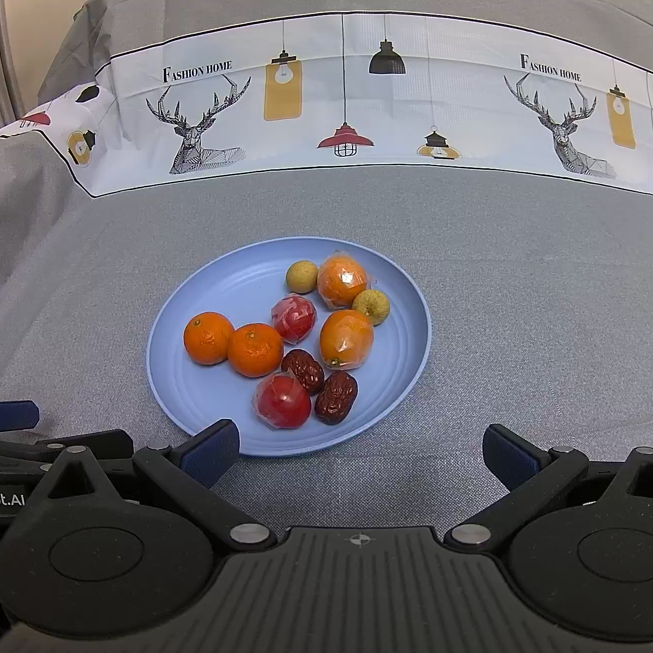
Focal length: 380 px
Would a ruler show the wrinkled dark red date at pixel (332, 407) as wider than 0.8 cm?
Yep
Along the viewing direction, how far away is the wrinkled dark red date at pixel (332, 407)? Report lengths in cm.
21.7 cm
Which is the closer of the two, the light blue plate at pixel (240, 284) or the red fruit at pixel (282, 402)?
The red fruit
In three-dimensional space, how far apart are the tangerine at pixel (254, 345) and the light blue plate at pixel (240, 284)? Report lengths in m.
0.097 m
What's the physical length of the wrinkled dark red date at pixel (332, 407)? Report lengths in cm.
3.3 cm
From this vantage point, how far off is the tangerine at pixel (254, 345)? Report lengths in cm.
23.5 cm
